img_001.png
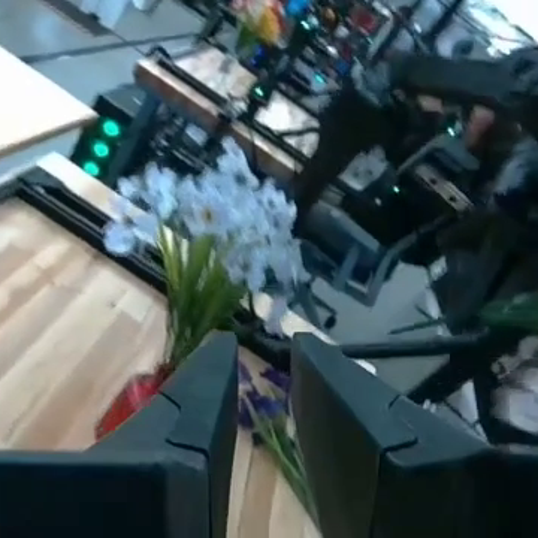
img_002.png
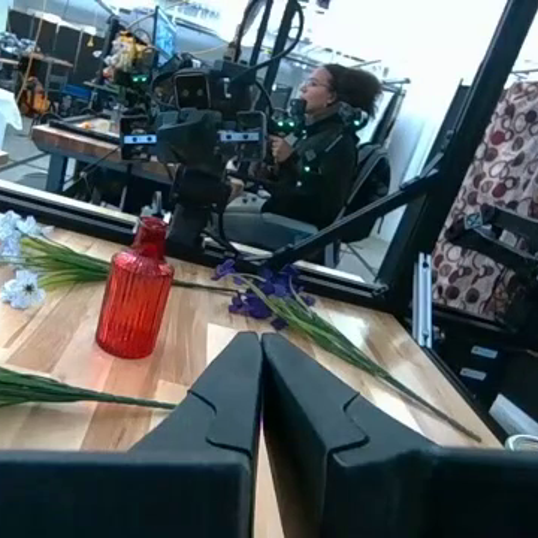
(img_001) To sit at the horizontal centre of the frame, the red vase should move right.
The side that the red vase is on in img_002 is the left.
